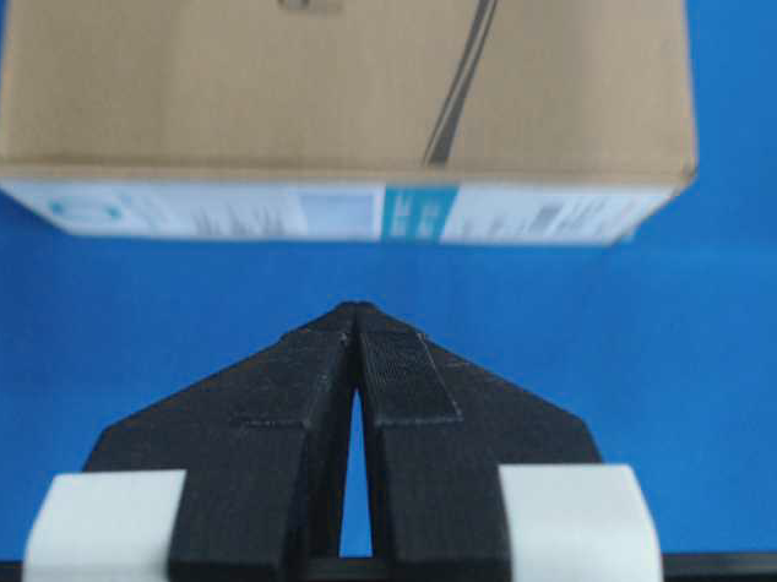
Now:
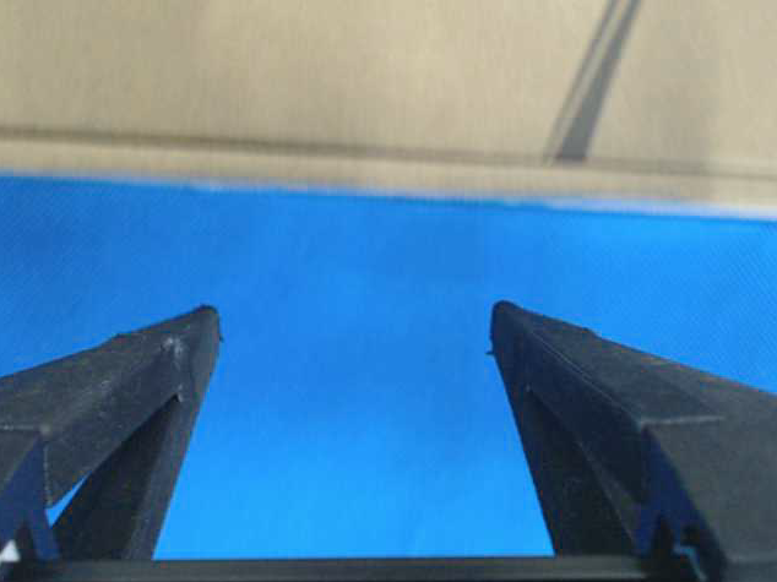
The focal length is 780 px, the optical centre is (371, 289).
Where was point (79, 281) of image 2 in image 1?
[131, 308]
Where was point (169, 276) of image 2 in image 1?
[194, 303]
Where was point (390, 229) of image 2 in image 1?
[345, 267]
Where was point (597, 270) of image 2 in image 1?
[489, 291]
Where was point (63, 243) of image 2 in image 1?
[121, 283]
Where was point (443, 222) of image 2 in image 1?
[381, 261]
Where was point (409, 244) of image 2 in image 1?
[359, 277]
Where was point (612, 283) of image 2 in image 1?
[500, 300]
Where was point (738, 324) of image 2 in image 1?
[591, 325]
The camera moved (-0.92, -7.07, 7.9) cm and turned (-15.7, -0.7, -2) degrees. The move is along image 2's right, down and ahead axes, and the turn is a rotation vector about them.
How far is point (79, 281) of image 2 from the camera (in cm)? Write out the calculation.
Match in image 1: (131, 308)
Lens distortion: small
With the camera's turn undone = (131, 308) rotated by (15.7, 0.7, 2) degrees = (137, 82)
Parallax in y = 82 - 281 = -199 px
Pixels from centre = 82 - 289 = -207 px
Depth = (focal length × move down - pixels from centre × move ahead) / parallax = (780 × (-7.07) - (-207) × 7.9) / (-199) = (-5514.6 - (-1635.3)) / (-199) = -3879.3 / (-199) = 19.5 cm
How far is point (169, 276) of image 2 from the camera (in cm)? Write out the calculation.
Match in image 1: (194, 303)
Lens distortion: small
With the camera's turn undone = (194, 303) rotated by (15.7, 0.7, 2) degrees = (202, 79)
Parallax in y = 79 - 276 = -197 px
Pixels from centre = 79 - 289 = -210 px
Depth = (focal length × move down - pixels from centre × move ahead) / parallax = (780 × (-7.07) - (-210) × 7.9) / (-197) = (-5514.6 - (-1659)) / (-197) = -3855.6 / (-197) = 19.6 cm
